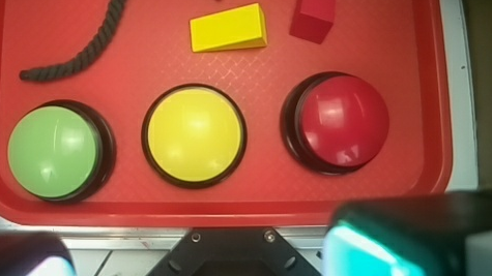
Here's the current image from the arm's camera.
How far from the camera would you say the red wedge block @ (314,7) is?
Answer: 29.1 centimetres
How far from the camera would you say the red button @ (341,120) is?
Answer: 26.7 centimetres
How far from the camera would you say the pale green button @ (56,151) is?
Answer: 25.9 centimetres
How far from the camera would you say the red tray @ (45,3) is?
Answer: 31.4 centimetres
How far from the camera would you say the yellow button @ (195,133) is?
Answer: 26.3 centimetres
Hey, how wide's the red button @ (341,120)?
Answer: 7.3 centimetres
